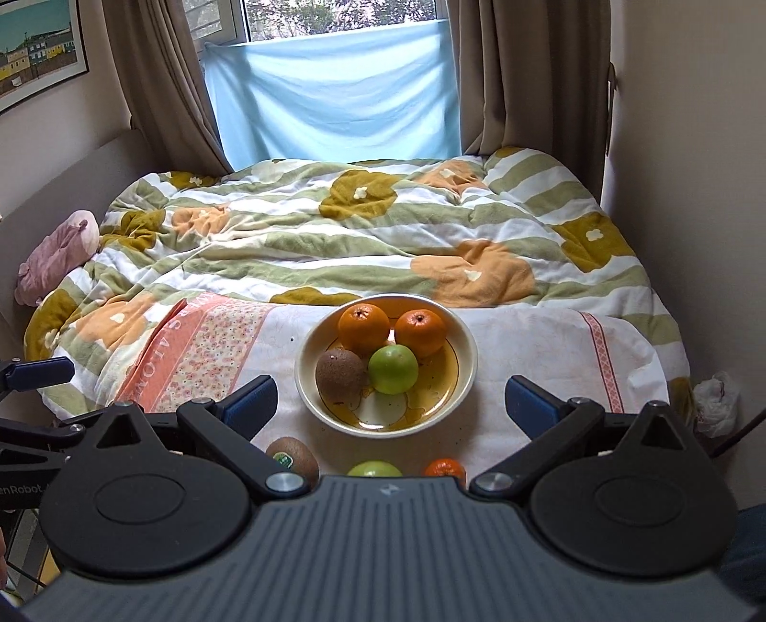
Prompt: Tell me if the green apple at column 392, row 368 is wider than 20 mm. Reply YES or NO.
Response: YES

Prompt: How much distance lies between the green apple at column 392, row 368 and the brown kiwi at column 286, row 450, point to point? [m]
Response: 0.134 m

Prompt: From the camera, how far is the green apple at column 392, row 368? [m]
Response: 0.355 m

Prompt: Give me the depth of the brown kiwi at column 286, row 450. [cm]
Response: 30.3 cm

